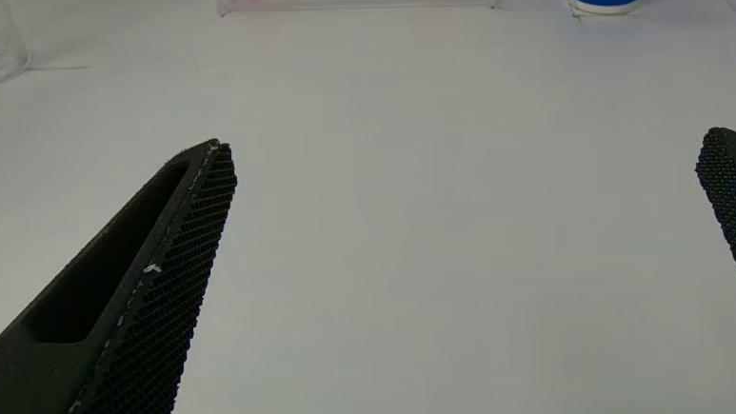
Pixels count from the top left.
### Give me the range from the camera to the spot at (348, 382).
249 millimeters.

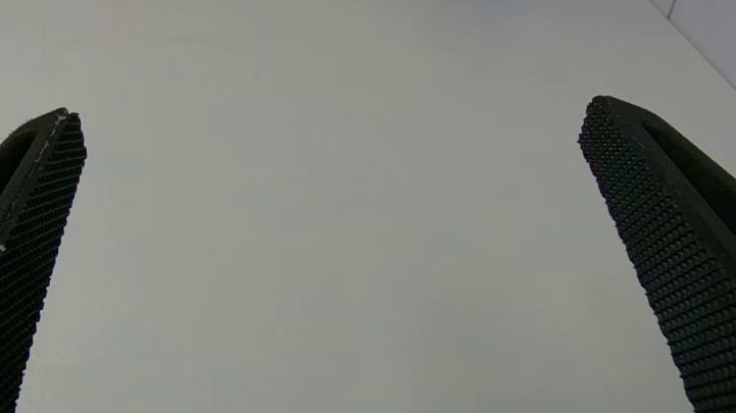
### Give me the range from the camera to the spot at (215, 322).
259 millimeters.

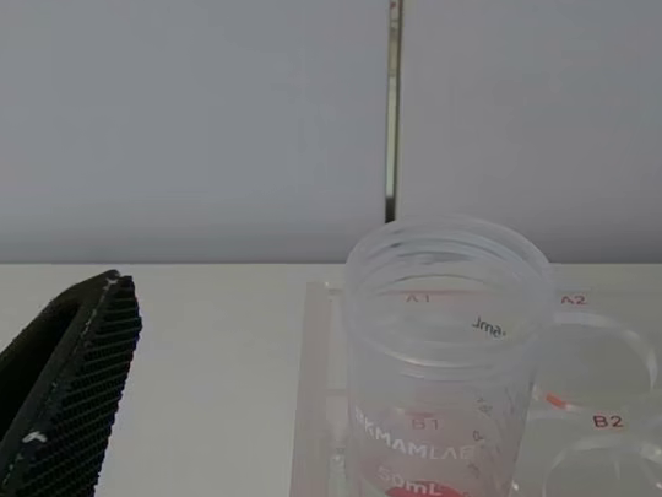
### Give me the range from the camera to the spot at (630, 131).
286 millimeters.

